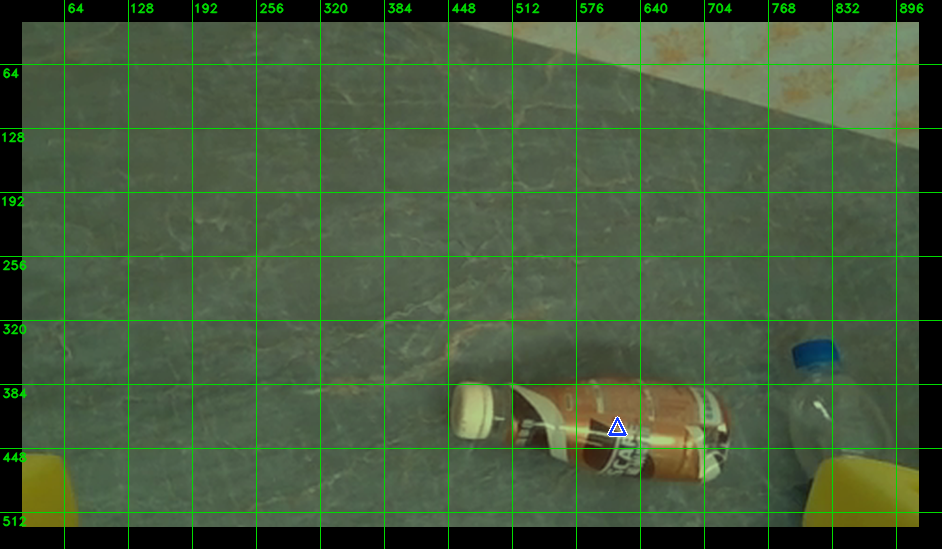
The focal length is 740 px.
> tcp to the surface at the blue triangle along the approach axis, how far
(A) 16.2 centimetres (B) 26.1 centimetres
B
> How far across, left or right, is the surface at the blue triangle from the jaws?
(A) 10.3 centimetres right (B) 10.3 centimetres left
A
